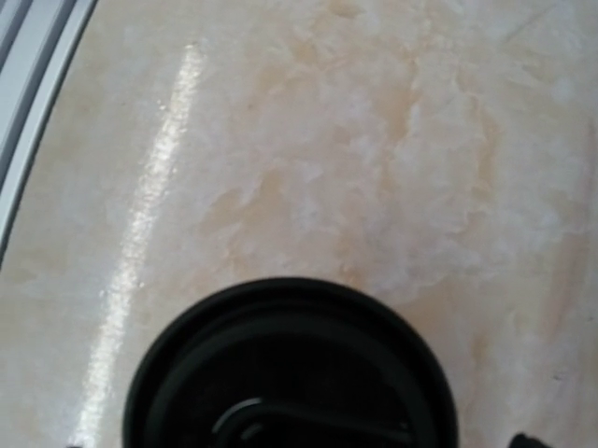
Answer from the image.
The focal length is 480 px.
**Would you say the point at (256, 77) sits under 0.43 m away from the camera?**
Yes

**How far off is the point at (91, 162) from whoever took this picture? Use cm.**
24 cm from the camera.

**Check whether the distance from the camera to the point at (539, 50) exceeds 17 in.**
No

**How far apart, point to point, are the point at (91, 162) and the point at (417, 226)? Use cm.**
About 17 cm.

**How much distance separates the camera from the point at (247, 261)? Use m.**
Around 0.23 m.

